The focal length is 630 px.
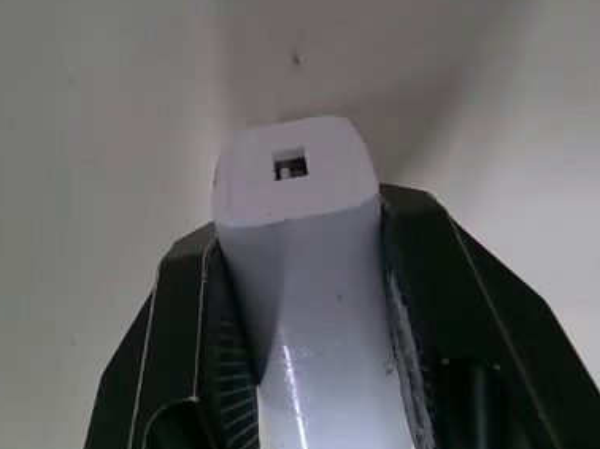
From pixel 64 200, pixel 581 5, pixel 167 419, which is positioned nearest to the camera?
pixel 167 419

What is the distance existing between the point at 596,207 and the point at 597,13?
1.24 inches

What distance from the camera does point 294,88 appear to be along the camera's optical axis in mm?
106

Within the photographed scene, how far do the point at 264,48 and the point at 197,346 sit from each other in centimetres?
5.6

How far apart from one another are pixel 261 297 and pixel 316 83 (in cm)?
4.0

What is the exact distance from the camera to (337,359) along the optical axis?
89mm

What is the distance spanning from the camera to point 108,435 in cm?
6.2

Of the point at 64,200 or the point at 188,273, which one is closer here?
the point at 188,273

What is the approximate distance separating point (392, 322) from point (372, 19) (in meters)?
0.047

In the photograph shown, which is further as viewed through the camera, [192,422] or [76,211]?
[76,211]

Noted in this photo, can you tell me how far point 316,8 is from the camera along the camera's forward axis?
9.9 centimetres

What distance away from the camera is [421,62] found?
100mm

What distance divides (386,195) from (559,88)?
3.4cm

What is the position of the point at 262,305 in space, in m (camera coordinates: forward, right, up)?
(0.085, -0.005, -0.011)

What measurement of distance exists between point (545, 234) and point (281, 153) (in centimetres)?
5.0

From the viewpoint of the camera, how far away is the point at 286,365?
8.9 centimetres

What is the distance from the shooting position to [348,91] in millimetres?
105

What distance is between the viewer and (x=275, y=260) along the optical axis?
3.20 inches

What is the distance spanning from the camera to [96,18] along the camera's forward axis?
10.7cm

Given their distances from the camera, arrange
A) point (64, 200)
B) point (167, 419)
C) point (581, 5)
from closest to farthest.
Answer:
point (167, 419) → point (581, 5) → point (64, 200)

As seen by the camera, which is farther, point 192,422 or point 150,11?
point 150,11

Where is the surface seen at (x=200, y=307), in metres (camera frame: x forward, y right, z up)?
(0.072, -0.012, -0.009)

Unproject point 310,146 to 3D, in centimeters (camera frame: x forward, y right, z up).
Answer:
(9.0, 0.1, 1.1)
